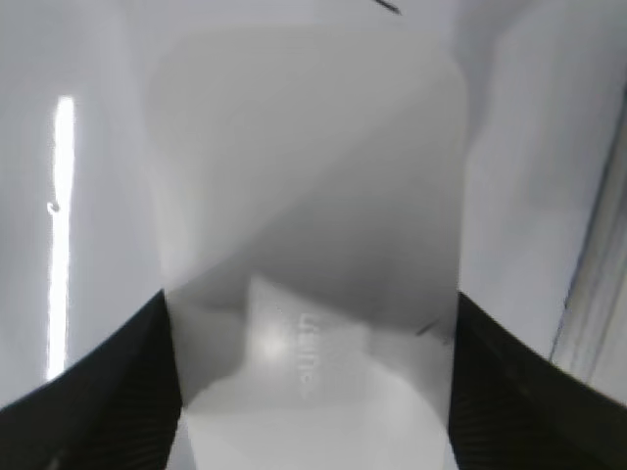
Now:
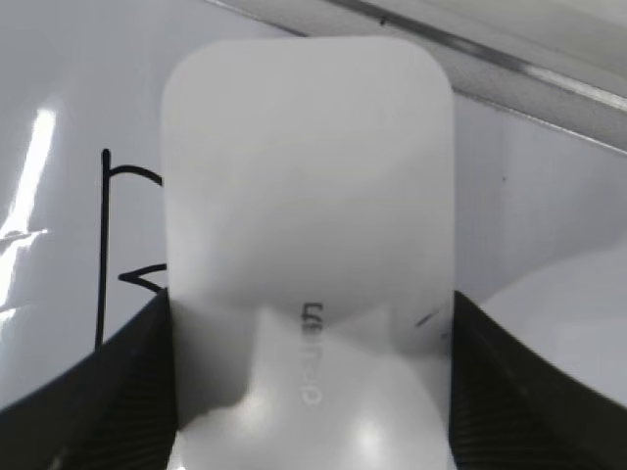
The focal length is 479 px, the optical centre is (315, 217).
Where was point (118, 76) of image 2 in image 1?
out of view
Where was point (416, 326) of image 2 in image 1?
moved
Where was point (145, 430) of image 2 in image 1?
on the gripper
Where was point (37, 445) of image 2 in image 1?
on the gripper
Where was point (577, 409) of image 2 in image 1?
on the gripper
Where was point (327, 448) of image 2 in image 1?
out of view
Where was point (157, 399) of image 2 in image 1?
on the gripper
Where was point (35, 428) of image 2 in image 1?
on the gripper
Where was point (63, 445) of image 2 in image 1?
on the gripper
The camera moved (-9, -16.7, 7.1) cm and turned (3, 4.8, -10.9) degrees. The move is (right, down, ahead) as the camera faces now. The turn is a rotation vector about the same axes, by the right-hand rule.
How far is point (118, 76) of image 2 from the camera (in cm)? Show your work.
In image 1: out of view, so can't triangulate
Depth by eye ≈ 13.3 cm
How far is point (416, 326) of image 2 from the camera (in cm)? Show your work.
In image 1: it moved, so can't triangulate
Depth by eye ≈ 10.1 cm
